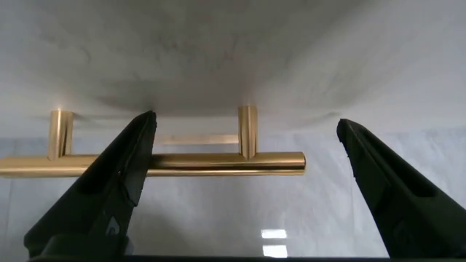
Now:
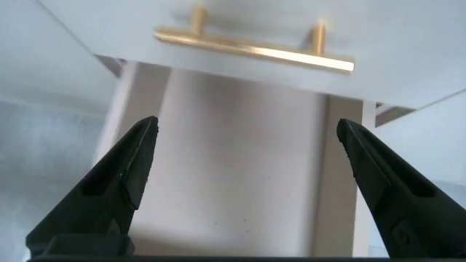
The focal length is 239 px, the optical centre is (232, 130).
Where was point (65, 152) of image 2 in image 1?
out of view
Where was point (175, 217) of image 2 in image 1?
out of view
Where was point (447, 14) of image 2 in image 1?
out of view
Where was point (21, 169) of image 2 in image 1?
out of view
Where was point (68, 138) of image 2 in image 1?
out of view
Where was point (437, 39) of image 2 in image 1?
out of view
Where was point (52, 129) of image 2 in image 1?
out of view
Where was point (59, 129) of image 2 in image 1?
out of view
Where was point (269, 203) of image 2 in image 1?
out of view
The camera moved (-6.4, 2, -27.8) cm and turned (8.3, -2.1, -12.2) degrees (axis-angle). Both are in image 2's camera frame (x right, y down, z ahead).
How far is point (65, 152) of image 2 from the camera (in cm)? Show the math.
Same point in image 1: out of view, so can't triangulate
Depth ≈ 81.5 cm
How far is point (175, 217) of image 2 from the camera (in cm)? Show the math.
Same point in image 1: out of view, so can't triangulate
Depth ≈ 42.3 cm
